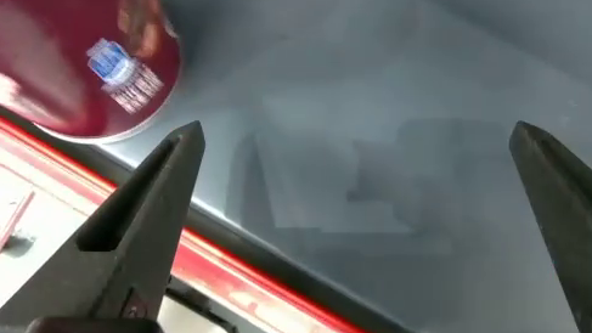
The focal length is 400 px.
Find the real distance, not the image one, between the point at (394, 122) and the point at (434, 137). Use m. Return JSON.
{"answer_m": 0.018}
Compute the depth of the point at (223, 67) in camera coordinates. Use m. Return JSON.
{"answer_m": 0.170}
how far away is the point at (394, 122) from the camera in this shot
Use m. Return JSON.
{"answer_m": 0.167}
distance from the point at (148, 80) to the point at (223, 67)? Use m. Return JSON.
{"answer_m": 0.031}
From where this photo was taken, how far away is the point at (460, 305)? Use m. Return JSON.
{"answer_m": 0.148}
How much distance separates the camera from the point at (547, 86)? Use m. Return JSON.
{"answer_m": 0.174}
For this image, determine the depth of the point at (434, 137). Use m. Return JSON.
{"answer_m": 0.165}
farther from camera: the point at (148, 80) than the point at (580, 199)? Return JSON.
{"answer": true}
